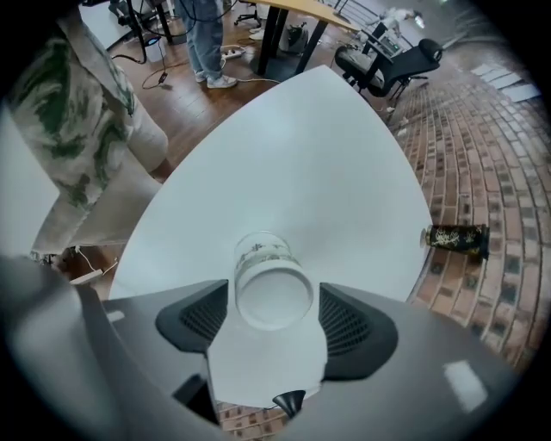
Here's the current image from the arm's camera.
**Question:** depth from camera for the white table at x=318, y=164
In centimetres, please.
**Answer:** ~18cm

**Question:** From the camera's point of view, is the spot at x=351, y=280 more than 41cm away? True or false?
**Answer:** False

**Question:** Is the spot at x=274, y=204 out past 6.9cm from the camera? True or false?
**Answer:** True

**Question:** Please tell me the depth of the spot at x=316, y=278 as seen from the camera. In centimetres, please.
**Answer:** ~18cm

**Question:** camera to the spot at x=253, y=337 distance pls
In centimetres, please.
**Answer:** ~16cm

